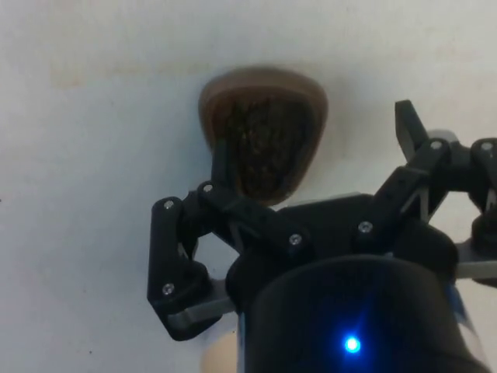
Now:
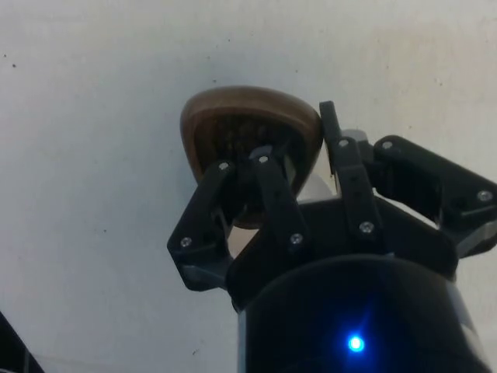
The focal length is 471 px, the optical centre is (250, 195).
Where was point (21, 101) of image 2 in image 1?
[2, 231]
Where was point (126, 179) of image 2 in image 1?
[116, 306]
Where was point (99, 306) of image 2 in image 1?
out of view
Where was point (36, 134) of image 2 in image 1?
[18, 262]
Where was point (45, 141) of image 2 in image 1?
[27, 268]
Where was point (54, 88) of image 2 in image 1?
[41, 222]
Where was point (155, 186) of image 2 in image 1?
[148, 314]
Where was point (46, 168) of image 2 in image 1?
[26, 292]
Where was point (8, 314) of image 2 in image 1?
out of view
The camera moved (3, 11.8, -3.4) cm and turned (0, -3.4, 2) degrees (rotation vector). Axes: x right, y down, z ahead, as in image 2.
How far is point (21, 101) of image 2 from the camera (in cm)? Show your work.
Match in image 1: (2, 231)
Lens distortion: small
Corrected for the turn = (2, 231) rotated by (0, 3.4, -2) degrees = (38, 238)
Disparity in y = 238 - 101 = 137 px
Pixels from centre = 238 - 195 = 43 px
Depth = (focal length · move down - pixels from centre · move ahead) / disparity = (471 · 11.8 - 43 · (-3.4)) / 137 = (5557.8 - (-146.2)) / 137 = 5704 / 137 = 41.6 cm
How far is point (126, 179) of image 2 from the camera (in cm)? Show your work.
Match in image 1: (116, 306)
Lens distortion: small
Corrected for the turn = (116, 306) rotated by (0, 3.4, -2) degrees = (150, 308)
Disparity in y = 308 - 179 = 129 px
Pixels from centre = 308 - 195 = 113 px
Depth = (focal length · move down - pixels from centre · move ahead) / disparity = (471 · 11.8 - 113 · (-3.4)) / 129 = (5557.8 - (-384.2)) / 129 = 5942 / 129 = 46.1 cm
